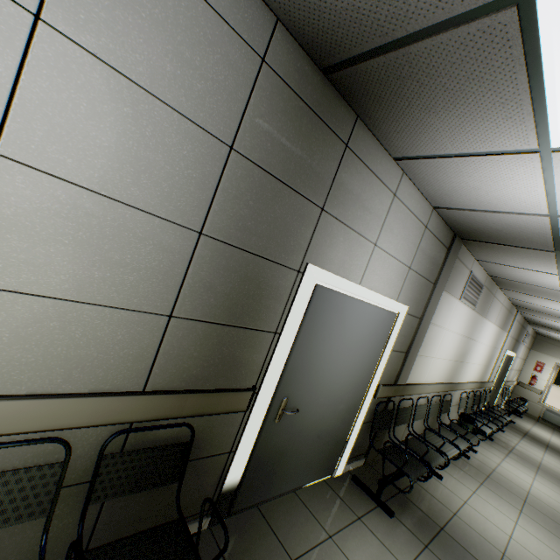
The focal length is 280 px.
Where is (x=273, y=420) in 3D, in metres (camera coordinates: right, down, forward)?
(-0.05, 1.17, 2.33)

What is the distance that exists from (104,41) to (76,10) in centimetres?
10

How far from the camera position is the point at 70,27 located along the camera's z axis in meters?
1.02

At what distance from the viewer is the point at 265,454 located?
2393 mm

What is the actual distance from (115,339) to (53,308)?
0.30m

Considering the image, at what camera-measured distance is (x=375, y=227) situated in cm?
253

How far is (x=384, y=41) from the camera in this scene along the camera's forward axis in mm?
1358

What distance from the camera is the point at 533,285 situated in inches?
182

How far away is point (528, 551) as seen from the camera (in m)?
3.29

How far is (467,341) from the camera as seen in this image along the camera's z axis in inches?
215

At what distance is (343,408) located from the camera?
3027mm

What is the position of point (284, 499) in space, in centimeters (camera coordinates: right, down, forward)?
(5, 213, 272)

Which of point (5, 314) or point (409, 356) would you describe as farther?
point (409, 356)

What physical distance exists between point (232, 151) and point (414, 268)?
2536mm

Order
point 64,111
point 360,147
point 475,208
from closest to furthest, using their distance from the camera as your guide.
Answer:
point 64,111
point 360,147
point 475,208

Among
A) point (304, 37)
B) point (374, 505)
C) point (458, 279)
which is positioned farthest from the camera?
point (458, 279)

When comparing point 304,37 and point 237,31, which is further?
point 304,37

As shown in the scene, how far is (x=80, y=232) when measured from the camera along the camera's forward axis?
1.20m

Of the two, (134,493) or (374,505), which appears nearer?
(134,493)

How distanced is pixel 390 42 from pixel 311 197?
0.89m

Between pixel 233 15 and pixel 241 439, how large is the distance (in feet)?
8.56

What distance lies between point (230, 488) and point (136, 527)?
2.22 feet

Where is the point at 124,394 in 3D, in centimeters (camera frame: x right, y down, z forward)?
(-81, 59, 146)
